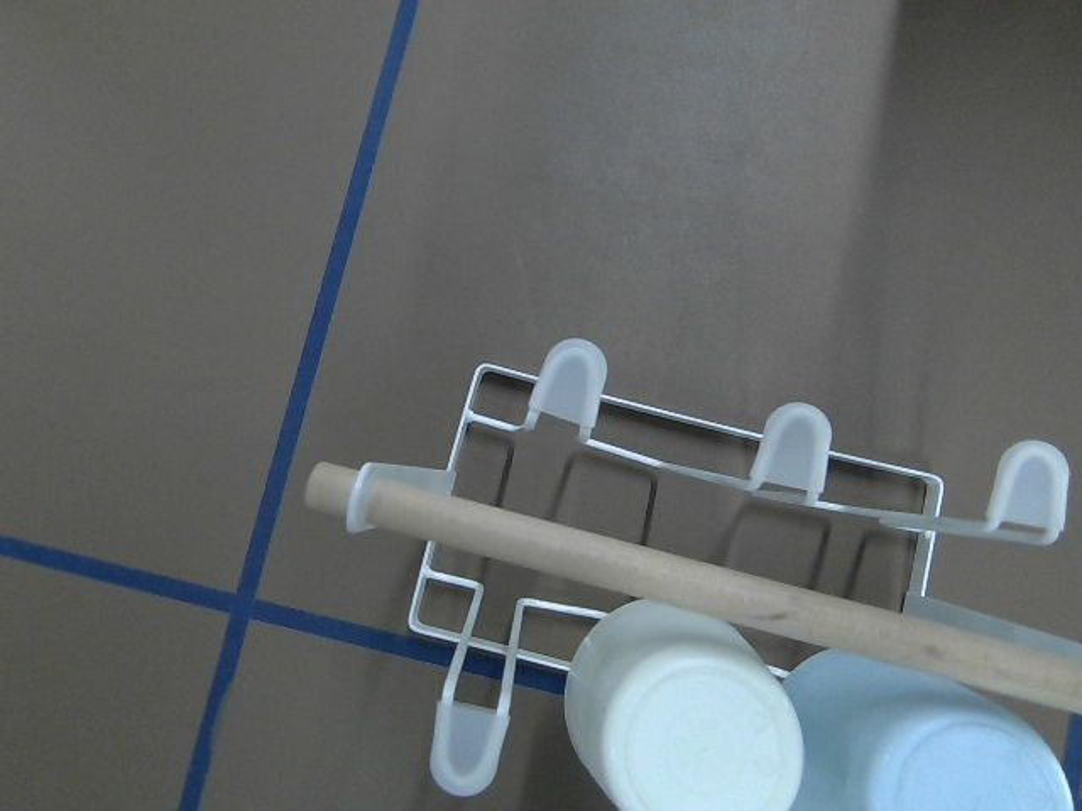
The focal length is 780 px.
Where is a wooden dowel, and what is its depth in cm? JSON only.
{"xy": [998, 666], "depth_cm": 20.2}
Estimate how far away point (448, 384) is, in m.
0.39
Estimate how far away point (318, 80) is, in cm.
41.4
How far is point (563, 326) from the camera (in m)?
0.39
